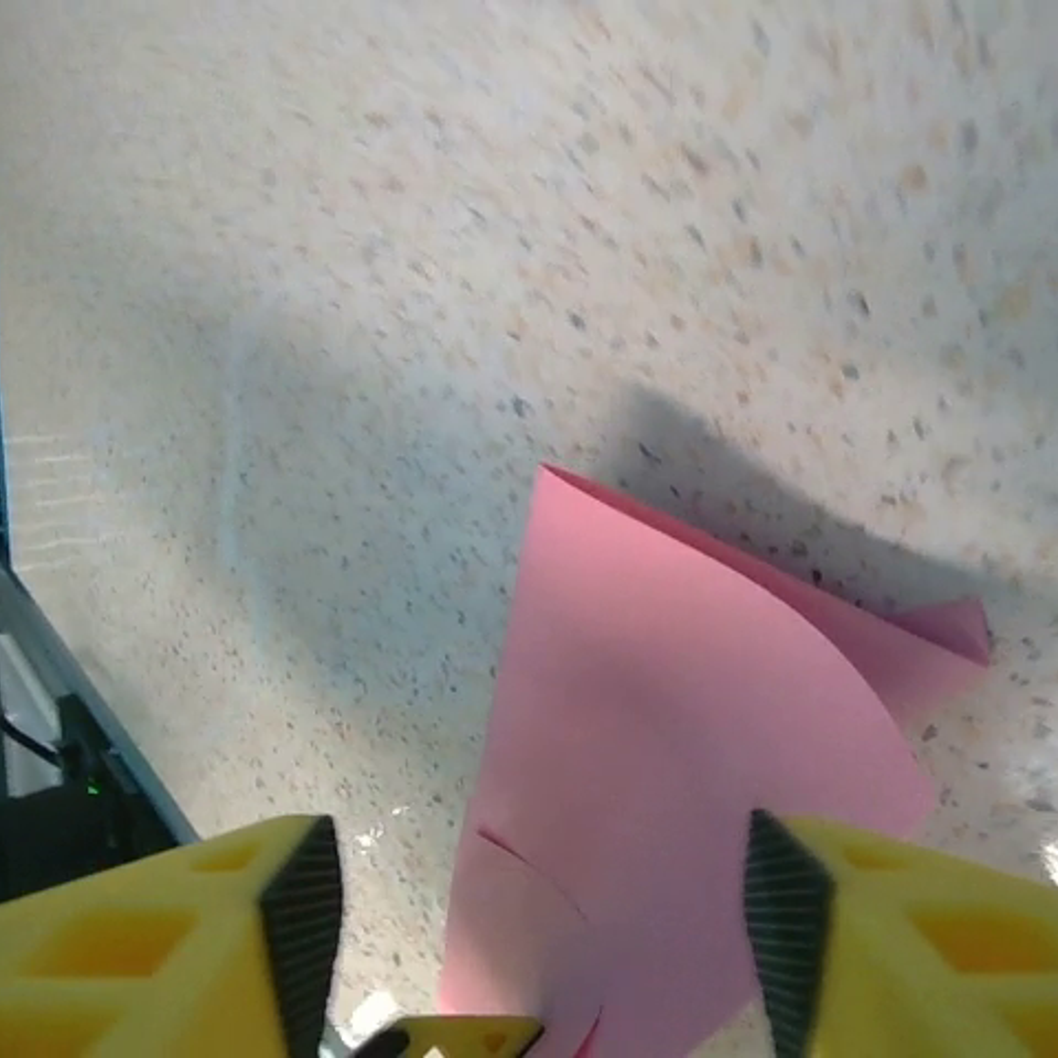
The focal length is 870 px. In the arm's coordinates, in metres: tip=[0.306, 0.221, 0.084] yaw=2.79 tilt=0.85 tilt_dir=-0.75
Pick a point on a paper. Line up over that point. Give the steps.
Paper: pixel (684, 688)
Going straight down, the gripper lands at: (853, 701)
Offset right in the image ~ -0.034 m
Offset up in the image ~ -0.006 m
Image right, in the arm's axes = (cos(yaw), sin(yaw)) = (cos(2.79), sin(2.79)) = (-0.939, 0.344)
Image up, in the arm's axes = (-sin(yaw), cos(yaw)) = (-0.344, -0.939)
Move = offset right * image right + offset up * image up = -0.034 * (-0.939, 0.344) + (-0.006) * (-0.344, -0.939) = (0.034, -0.006) m
Target = tip + move = (0.306, 0.221) + (0.034, -0.006) = (0.340, 0.215) m
Length of the move = sqrt(0.034**2 + (-0.006)**2) = 0.035 m
Already lined up (within 0.02 m)? 0.035 >= 0.02, so no
